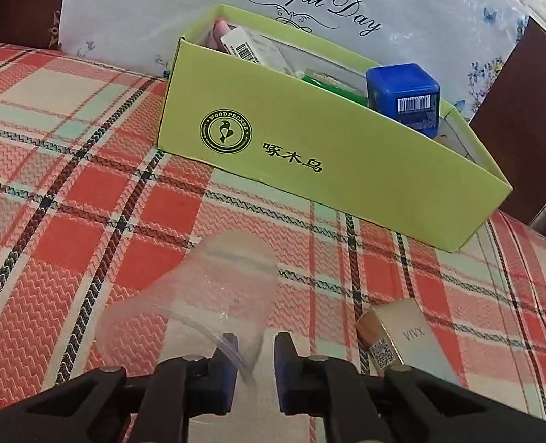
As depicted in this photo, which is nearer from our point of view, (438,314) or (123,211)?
(123,211)

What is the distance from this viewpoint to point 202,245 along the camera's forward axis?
211 mm

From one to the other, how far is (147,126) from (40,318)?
0.178 metres

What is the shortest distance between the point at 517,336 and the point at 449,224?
12.8 cm

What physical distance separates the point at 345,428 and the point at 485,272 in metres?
0.326

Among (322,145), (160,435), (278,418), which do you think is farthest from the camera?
(322,145)

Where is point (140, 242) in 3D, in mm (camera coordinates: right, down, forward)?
(-74, 11, 203)

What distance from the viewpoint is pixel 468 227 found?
294 mm

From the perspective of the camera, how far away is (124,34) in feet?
1.117

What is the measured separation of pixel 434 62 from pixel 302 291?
294 millimetres

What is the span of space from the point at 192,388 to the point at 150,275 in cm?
11.1

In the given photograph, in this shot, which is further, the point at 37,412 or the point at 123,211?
the point at 123,211

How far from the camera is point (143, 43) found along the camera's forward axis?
0.349 metres

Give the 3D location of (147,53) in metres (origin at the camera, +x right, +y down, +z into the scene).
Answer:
(-0.130, -0.181, 0.357)

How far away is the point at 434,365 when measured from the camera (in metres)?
0.188

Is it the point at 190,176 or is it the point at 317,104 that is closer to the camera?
the point at 317,104

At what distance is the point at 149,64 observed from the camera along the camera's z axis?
0.365 m

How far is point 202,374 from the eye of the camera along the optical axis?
96 mm

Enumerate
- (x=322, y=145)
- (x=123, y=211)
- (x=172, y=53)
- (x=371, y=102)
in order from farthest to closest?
(x=172, y=53) → (x=371, y=102) → (x=322, y=145) → (x=123, y=211)

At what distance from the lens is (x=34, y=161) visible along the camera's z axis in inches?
8.31

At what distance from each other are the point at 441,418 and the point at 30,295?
0.177 meters

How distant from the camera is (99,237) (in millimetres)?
194

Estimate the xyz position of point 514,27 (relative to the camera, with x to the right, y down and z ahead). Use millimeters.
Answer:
(265, -218, 312)
